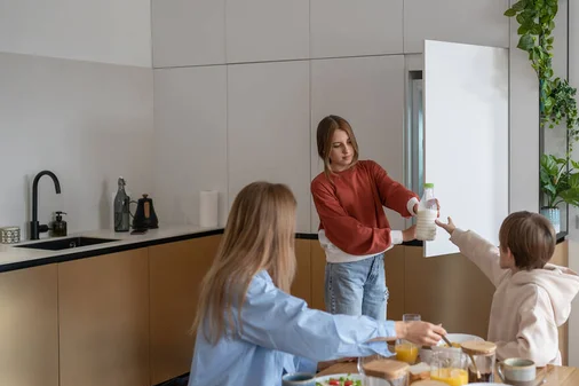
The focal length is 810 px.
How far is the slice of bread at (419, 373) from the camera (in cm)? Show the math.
Opposite edges: (408, 373), (430, 373)
Real span ~ 5.4 cm
Apparent span = 430 - 408 = 22 px
Distance = focal length * real span / apparent span = 810 * 5.4 / 22 = 198.8 cm
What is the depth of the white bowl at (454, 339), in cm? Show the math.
Opposite edges: (420, 361), (479, 336)
Real span ~ 17.9 cm
Apparent span = sqrt((479 - 420)**2 + (361 - 336)**2) = 64 px
Distance = focal length * real span / apparent span = 810 * 17.9 / 64 = 226.5 cm
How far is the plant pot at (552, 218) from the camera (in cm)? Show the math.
Opposite edges: (541, 207), (560, 231)
Real span ~ 15.2 cm
Apparent span = sqrt((560 - 541)**2 + (231 - 207)**2) = 31 px
Distance = focal length * real span / apparent span = 810 * 15.2 / 31 = 397.2 cm
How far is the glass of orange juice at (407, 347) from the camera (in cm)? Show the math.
Opposite edges: (408, 313), (406, 362)
Real span ~ 13.0 cm
Apparent span = sqrt((408 - 406)**2 + (362 - 313)**2) = 49 px
Distance = focal length * real span / apparent span = 810 * 13.0 / 49 = 214.9 cm
